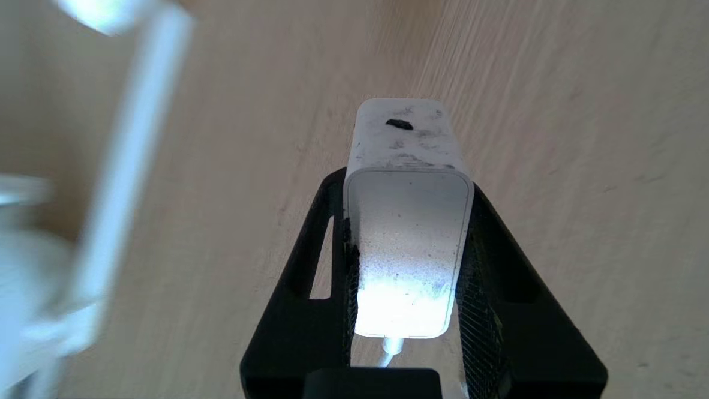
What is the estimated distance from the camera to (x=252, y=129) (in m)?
0.217

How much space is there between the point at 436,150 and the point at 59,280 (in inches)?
8.90

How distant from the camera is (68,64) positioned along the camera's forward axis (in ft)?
0.734

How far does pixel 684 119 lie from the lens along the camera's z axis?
19.0 centimetres

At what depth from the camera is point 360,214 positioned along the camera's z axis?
0.303 feet

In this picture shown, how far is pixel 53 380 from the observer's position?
233mm

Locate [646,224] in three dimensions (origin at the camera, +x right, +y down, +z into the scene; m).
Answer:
(0.151, 0.013, 0.195)

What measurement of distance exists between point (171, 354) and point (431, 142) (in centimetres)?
21.3

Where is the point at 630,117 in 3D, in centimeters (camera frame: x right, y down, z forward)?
(14.1, -4.2, 19.4)

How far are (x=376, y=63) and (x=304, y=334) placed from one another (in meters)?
0.167

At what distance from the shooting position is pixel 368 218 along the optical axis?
3.63 inches

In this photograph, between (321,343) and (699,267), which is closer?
(321,343)

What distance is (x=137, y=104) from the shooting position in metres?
0.220

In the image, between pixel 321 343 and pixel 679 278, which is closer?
pixel 321 343

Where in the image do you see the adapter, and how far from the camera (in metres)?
[408, 219], 0.092 metres

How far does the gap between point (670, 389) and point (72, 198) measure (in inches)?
13.48

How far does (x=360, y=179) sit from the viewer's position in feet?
0.290
